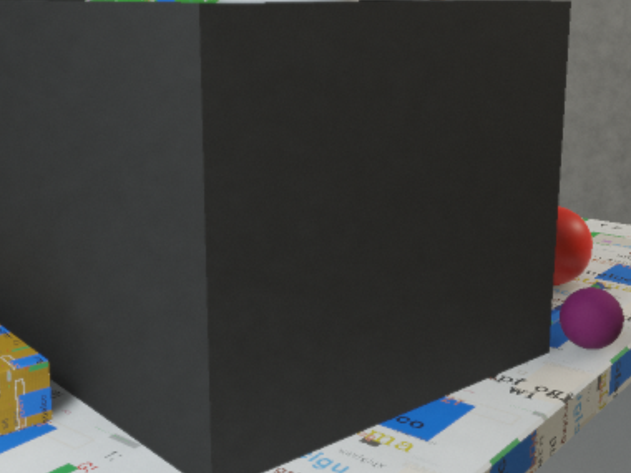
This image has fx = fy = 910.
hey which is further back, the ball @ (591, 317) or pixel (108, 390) That's the ball @ (591, 317).
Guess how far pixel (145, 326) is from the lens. Estimated at 443 millimetres.
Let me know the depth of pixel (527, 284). Maybe 554 millimetres.
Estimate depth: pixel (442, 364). I'd say 514 millimetres.
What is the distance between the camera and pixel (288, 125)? Roughly 407 millimetres.
